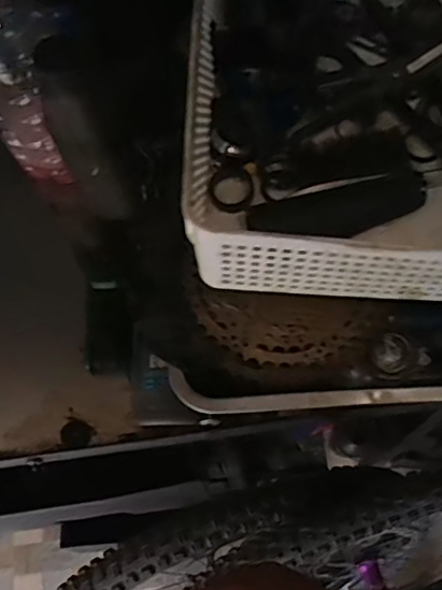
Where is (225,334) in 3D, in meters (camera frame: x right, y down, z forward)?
(0.004, 0.033, 0.483)

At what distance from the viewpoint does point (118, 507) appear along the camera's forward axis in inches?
28.10

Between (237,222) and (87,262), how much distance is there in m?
0.202

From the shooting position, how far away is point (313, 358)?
0.475 m

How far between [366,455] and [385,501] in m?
0.431

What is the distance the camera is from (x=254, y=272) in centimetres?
42.5

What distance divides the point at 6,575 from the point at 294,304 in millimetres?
1158

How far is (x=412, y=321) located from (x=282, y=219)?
0.154 meters

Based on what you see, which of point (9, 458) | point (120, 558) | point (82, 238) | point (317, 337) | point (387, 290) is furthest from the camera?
point (120, 558)

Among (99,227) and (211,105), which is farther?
(99,227)

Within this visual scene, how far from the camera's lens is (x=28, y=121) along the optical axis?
56.0cm

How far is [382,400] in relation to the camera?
445 millimetres

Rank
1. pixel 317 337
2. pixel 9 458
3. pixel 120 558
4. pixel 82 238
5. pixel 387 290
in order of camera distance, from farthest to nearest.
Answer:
pixel 120 558 → pixel 82 238 → pixel 9 458 → pixel 317 337 → pixel 387 290

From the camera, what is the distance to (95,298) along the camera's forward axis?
57.7 cm

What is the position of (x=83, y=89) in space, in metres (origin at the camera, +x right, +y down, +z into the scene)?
(-0.103, -0.154, 0.490)

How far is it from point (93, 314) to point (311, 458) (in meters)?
0.929

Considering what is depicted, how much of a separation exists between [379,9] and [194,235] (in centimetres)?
33.4

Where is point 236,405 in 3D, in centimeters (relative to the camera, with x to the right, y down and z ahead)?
(1.2, 8.8, 46.7)

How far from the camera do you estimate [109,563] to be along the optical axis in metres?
0.720

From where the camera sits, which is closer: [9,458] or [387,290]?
[387,290]

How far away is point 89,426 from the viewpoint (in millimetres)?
563

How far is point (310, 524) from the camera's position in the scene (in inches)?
27.59

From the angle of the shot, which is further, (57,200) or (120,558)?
(120,558)
